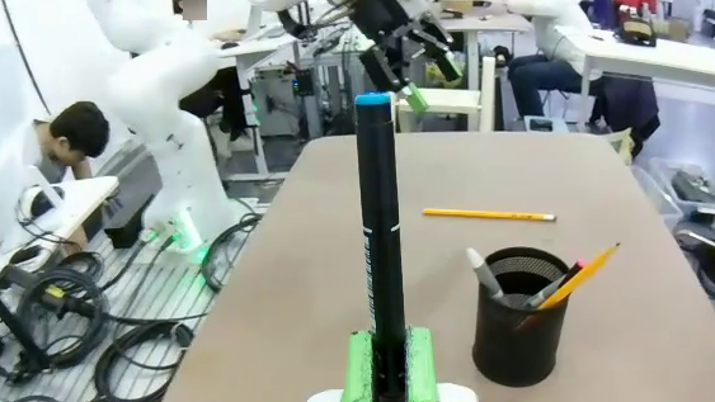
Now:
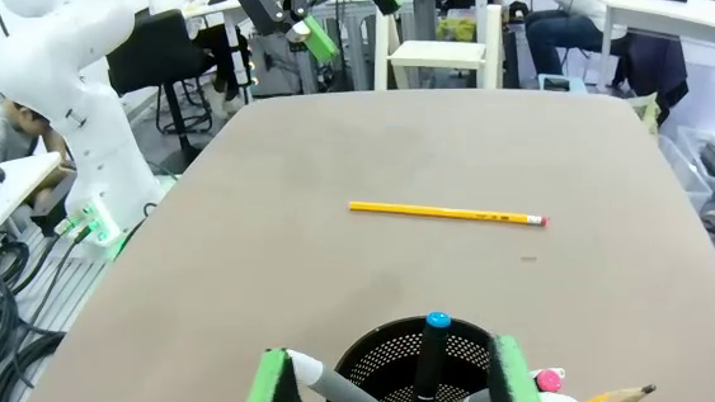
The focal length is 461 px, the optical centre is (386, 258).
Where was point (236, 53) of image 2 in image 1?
[247, 96]
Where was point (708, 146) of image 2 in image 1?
[678, 173]
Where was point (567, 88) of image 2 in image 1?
[550, 128]
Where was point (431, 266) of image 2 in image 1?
[486, 246]
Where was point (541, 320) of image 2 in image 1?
hidden
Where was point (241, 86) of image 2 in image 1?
[250, 127]
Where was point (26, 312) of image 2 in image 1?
[111, 308]
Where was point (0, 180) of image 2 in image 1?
[61, 198]
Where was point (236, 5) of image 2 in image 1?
[249, 51]
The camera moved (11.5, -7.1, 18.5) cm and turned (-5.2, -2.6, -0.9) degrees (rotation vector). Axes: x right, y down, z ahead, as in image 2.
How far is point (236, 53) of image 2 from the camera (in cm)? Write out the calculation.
Match in image 1: (247, 96)
Lens distortion: too large to triangulate
Depth by eye ≈ 210.0 cm
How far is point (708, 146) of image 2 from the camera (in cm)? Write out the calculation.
Match in image 1: (678, 173)
Lens distortion: too large to triangulate
Depth by eye ≈ 182.7 cm
